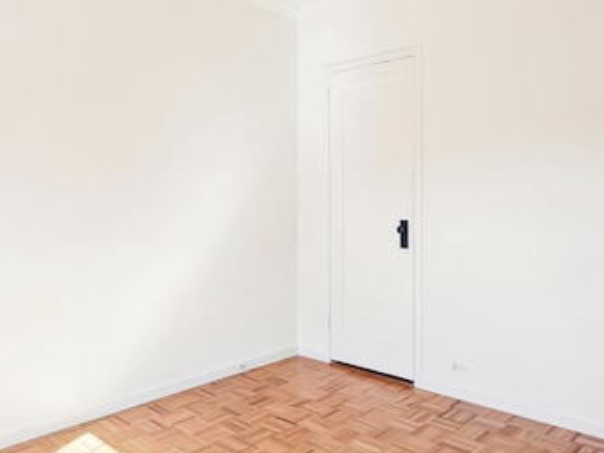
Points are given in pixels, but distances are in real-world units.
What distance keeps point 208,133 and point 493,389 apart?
94.4 inches

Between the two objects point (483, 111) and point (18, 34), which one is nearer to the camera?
point (18, 34)

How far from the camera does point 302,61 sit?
13.9 feet

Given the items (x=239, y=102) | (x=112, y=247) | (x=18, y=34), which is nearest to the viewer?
(x=18, y=34)

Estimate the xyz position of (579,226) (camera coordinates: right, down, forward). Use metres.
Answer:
(1.46, 0.00, 2.99)

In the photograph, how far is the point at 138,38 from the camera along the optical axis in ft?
10.4

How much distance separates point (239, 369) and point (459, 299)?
1597 millimetres

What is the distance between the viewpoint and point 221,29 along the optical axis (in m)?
3.67

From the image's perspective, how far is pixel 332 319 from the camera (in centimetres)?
418

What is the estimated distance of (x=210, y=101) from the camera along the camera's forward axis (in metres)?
3.62

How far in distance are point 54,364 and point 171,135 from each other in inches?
59.5

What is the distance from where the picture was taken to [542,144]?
310 cm

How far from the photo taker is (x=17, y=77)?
2.62 m

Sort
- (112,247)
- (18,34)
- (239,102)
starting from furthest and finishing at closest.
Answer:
(239,102), (112,247), (18,34)

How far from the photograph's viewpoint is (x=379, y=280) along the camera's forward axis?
3887mm

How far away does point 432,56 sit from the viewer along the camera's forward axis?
11.4ft

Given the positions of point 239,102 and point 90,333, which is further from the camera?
point 239,102

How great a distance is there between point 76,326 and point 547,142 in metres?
2.79

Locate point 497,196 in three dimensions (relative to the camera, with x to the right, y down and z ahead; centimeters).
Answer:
(114, -18, 328)

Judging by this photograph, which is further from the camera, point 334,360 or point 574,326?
point 334,360

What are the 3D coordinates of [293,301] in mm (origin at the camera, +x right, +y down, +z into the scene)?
(-83, 594, 4332)

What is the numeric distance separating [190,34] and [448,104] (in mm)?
1713

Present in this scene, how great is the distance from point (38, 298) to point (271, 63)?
2376 millimetres
